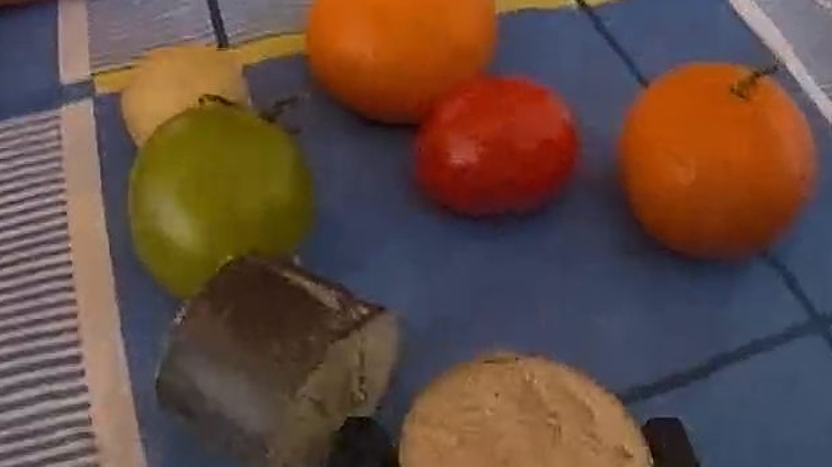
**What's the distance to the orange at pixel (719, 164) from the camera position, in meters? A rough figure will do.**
0.15 m

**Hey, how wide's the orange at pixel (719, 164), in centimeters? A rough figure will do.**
4 cm

